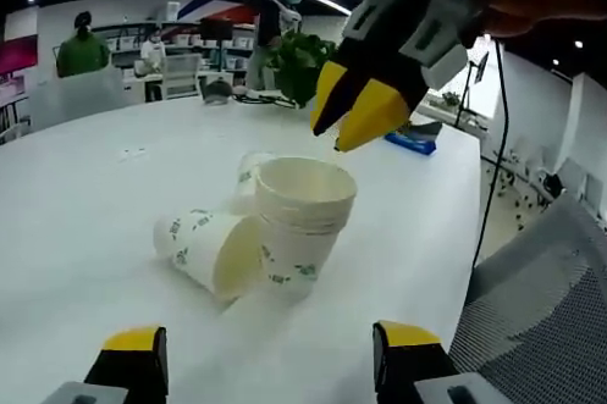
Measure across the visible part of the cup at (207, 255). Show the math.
Real size ~ 6.4 cm
Edges: (207, 211), (207, 289)
Size in the image = 289 - 211 = 78 px
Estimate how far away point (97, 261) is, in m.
0.229
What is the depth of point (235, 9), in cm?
463.6
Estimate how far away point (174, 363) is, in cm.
15.8
